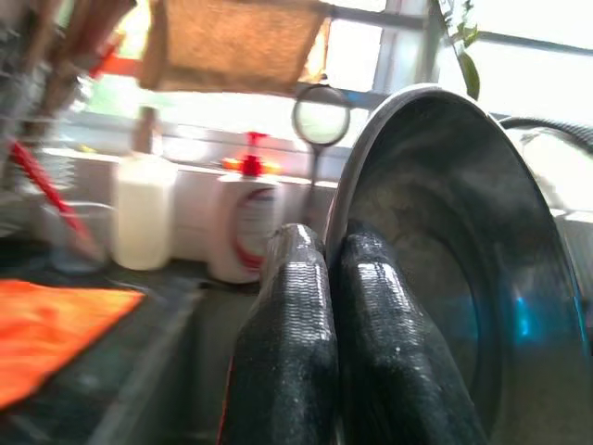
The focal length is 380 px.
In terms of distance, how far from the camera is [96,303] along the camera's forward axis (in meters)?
0.36

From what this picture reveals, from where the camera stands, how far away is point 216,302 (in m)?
0.46

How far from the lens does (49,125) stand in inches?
16.31

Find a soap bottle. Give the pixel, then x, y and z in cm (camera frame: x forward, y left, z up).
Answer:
[246, 227], at (44.9, 6.5, -0.9)

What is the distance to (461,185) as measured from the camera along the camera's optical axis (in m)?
0.19

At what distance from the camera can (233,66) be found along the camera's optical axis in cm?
47.1

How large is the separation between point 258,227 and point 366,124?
1.167ft

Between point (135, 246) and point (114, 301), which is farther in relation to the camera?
point (135, 246)

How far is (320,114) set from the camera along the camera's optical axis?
0.49 m

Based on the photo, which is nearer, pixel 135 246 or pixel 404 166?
pixel 404 166

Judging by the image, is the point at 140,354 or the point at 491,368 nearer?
the point at 491,368

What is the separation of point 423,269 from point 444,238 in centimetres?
2.3

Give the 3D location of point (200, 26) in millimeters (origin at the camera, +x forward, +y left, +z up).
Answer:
(450, 121, 239)

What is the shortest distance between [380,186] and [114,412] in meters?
0.23

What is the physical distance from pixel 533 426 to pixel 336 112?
40.9 cm

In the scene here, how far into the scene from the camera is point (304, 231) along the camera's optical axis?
8.7 cm

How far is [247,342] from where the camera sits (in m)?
0.06

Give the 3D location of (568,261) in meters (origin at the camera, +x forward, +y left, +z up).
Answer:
(0.185, -0.137, -0.021)
